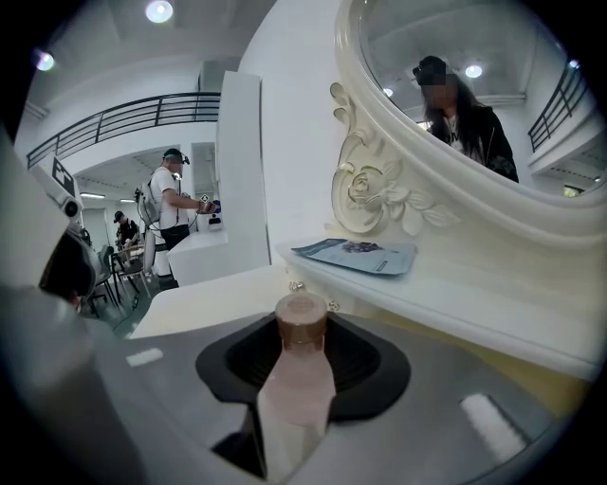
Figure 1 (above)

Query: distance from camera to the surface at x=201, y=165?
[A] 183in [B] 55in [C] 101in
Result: C
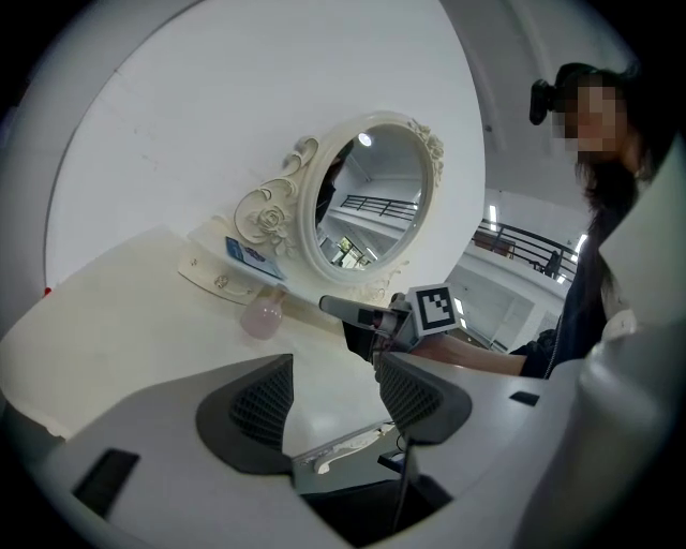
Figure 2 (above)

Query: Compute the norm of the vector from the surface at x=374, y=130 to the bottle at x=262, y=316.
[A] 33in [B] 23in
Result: B
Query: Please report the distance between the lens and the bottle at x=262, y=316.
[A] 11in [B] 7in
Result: A
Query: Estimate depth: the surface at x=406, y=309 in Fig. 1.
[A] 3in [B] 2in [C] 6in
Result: A
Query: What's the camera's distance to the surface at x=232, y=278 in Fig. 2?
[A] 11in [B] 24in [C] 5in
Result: A
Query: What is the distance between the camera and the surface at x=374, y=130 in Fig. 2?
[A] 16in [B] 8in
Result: A
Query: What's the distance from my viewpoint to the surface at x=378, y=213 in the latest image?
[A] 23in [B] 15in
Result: A
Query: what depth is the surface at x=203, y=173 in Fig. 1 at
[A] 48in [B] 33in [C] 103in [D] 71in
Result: C
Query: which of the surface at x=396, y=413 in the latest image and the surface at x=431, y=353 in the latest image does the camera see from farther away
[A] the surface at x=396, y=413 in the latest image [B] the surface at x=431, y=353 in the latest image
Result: B
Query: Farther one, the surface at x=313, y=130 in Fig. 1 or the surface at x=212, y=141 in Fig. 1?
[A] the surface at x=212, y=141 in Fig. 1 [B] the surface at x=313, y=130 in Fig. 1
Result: A
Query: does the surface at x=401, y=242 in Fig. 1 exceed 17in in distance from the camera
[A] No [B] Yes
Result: A
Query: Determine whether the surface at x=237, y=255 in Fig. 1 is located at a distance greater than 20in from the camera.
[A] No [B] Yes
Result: B
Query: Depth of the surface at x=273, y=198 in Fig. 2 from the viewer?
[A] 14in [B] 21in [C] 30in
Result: A
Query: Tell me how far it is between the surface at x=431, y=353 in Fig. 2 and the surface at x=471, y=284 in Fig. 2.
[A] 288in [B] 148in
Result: B
